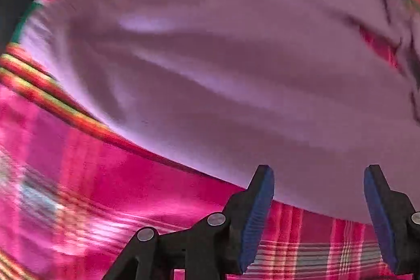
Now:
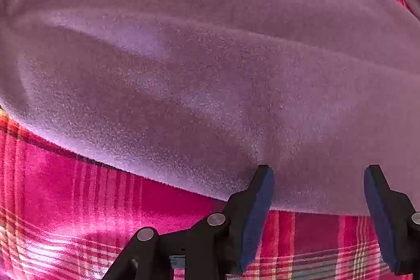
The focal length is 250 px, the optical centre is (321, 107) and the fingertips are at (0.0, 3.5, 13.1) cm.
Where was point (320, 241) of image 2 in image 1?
[317, 235]
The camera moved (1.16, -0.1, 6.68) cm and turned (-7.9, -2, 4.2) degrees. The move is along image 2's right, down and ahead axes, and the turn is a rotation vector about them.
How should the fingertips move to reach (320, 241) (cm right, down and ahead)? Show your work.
In image 1: (317, 235)
Lens distortion: significant, but it mostly cancels in the depth
With the camera's turn undone = (317, 235) rotated by (7.9, 2, -4.2) degrees = (333, 194)
Disparity in y = 194 - 241 = -47 px
Pixels from centre = 194 - 107 = 87 px
Depth = (focal length * move down - pixels from centre * move ahead) / disparity = (250 * (-0.1) - 87 * 6.68) / (-47) = (-25 - 581.16) / (-47) = -606.16 / (-47) = 12.9 cm
Right of the camera ≈ -0.1 cm
Down from the camera ≈ 7.7 cm
From the fingertips = (right, down, depth) - fingertips = (-0.1, 7.7, 12.9) - (0.0, 3.5, 13.1) = (-0.1, 4.2, -0.2) cm
Between the fingers? no
